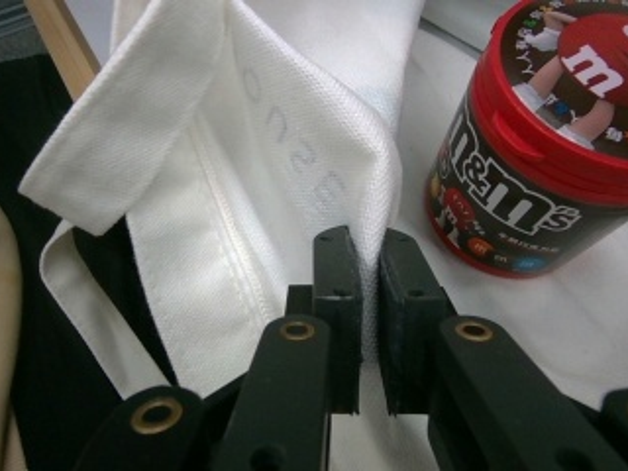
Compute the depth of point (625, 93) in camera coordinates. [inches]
Around 3.9 inches
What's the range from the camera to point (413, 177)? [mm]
Around 177 millimeters
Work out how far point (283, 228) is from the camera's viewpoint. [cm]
Around 13.2 centimeters
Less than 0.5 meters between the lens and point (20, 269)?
Yes
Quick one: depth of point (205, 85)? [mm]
Around 136 millimeters
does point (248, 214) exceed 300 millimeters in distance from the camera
No
